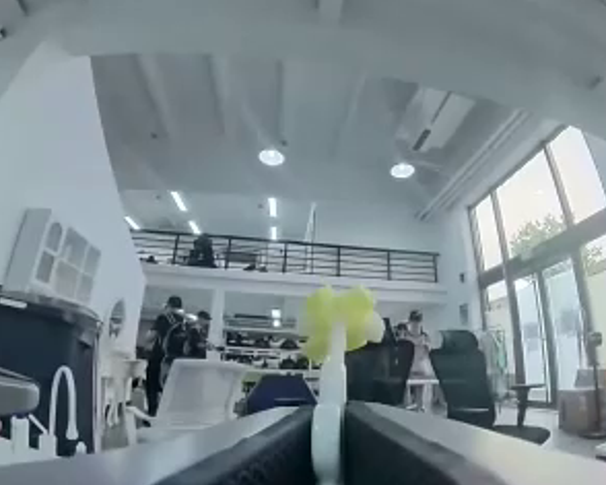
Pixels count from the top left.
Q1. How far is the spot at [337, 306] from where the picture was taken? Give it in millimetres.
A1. Roughly 185 millimetres.

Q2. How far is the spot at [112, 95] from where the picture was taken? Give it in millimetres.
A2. Roughly 5111 millimetres.

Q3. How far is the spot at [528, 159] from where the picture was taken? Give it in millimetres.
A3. Roughly 4681 millimetres.

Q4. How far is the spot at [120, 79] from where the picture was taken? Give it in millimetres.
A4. Roughly 4855 millimetres.

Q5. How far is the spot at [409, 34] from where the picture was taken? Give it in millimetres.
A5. Roughly 1377 millimetres.

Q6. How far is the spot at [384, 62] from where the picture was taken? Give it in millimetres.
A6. Roughly 1422 millimetres.

